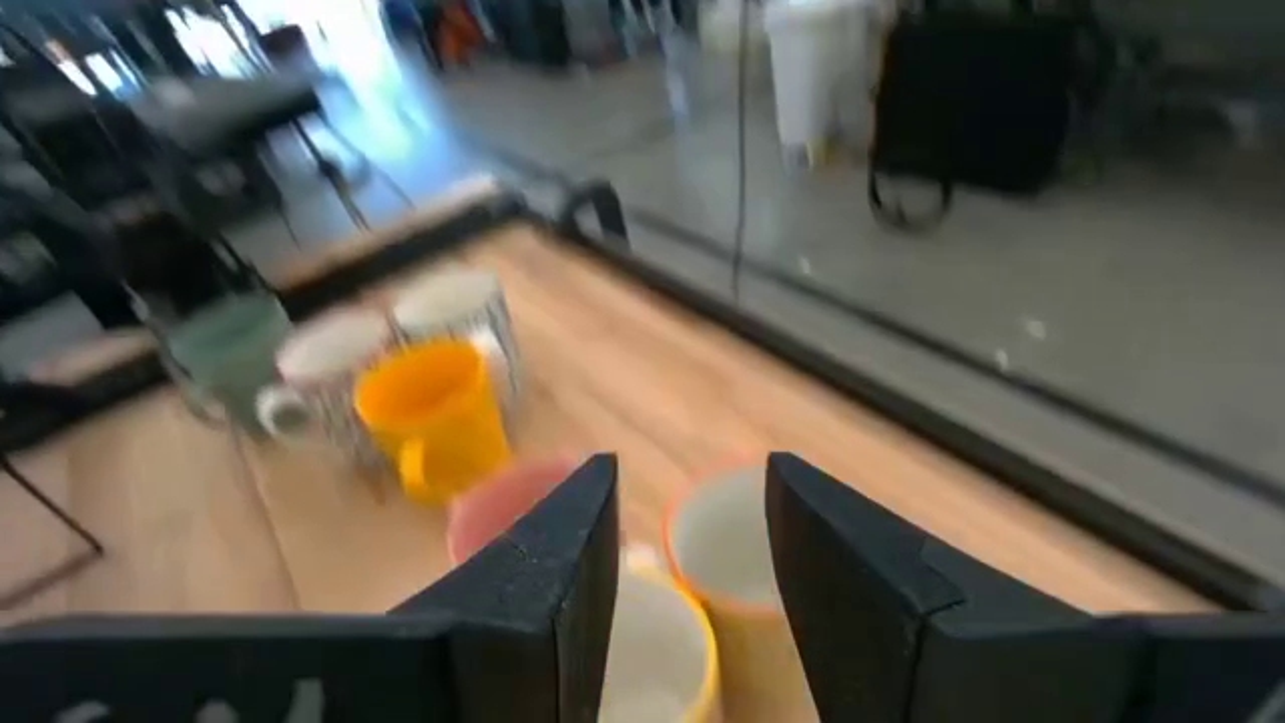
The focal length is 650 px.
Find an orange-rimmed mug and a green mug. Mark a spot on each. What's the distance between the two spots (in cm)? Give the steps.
Orange-rimmed mug: pixel (412, 394), depth ≈ 47.6 cm
Green mug: pixel (221, 344), depth ≈ 51.6 cm
Difference in the image plane ≈ 17.3 cm
Depth difference = 51.6 - 47.6 = 4.0 cm
Straight-line distance = sqrt(difference in the image plane^2 + depth difference^2) = sqrt(17.3^2 + 4.0^2) = 17.8 cm
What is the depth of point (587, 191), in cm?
79.0
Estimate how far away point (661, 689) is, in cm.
26.4
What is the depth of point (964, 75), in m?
2.09
